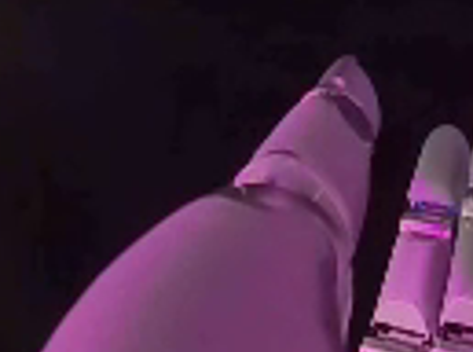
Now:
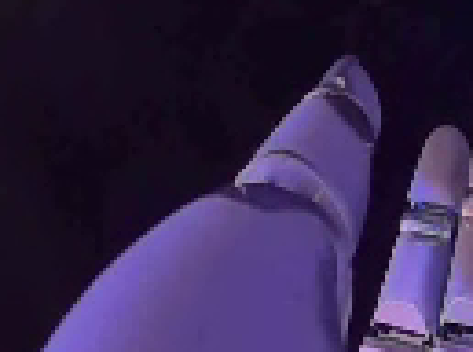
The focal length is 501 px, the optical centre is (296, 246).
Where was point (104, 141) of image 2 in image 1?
[89, 207]
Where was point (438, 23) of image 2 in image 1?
[420, 94]
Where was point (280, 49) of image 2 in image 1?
[264, 120]
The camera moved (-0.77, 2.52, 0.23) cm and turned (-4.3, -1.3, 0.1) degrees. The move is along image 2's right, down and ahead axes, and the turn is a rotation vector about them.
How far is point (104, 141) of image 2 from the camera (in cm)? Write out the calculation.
Same point in image 1: (89, 207)
Lens distortion: too large to triangulate
Depth by eye ≈ 69.2 cm
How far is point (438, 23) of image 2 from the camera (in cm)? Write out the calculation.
Same point in image 1: (420, 94)
Lens distortion: too large to triangulate
Depth by eye ≈ 59.9 cm
